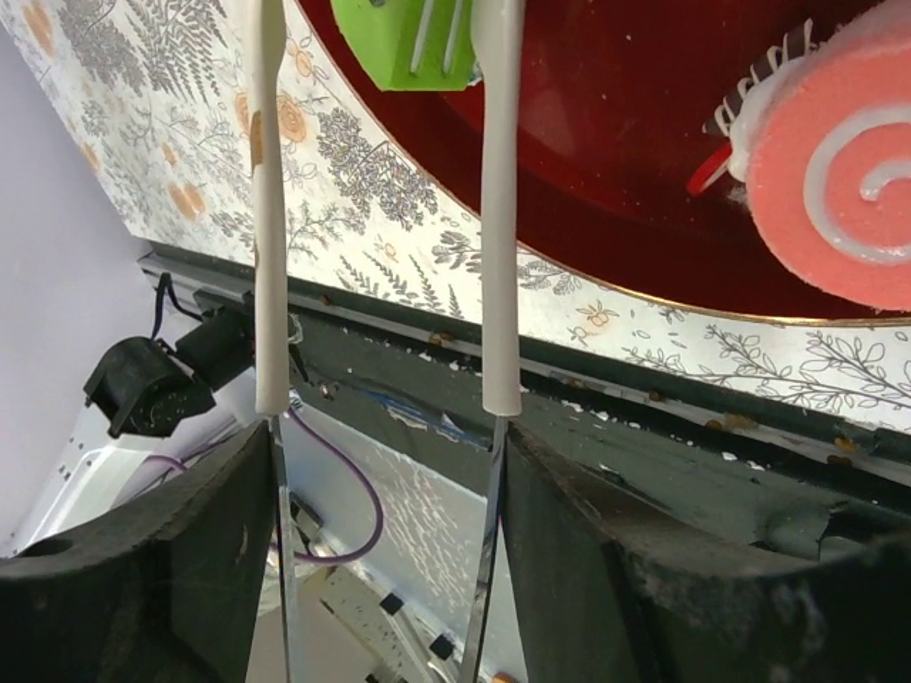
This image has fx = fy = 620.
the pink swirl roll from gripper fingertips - 113 mm
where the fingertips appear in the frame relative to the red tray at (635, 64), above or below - below
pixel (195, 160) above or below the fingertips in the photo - above
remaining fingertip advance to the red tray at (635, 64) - 92 mm
